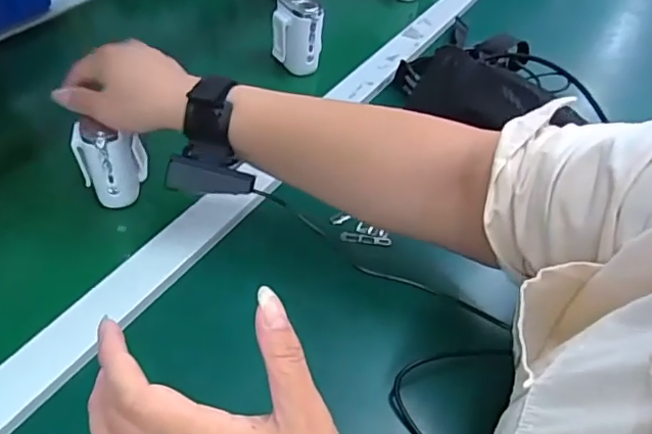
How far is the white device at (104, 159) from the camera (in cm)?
50.0
